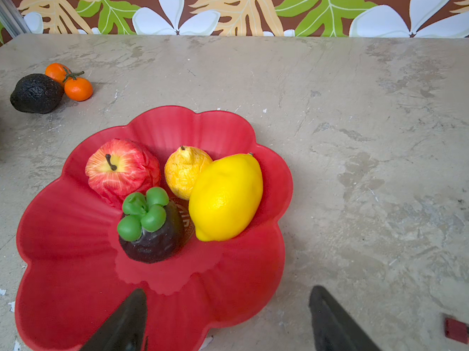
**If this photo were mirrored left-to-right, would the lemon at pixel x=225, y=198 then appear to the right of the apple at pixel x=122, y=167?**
no

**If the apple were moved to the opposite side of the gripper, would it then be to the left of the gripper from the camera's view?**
no

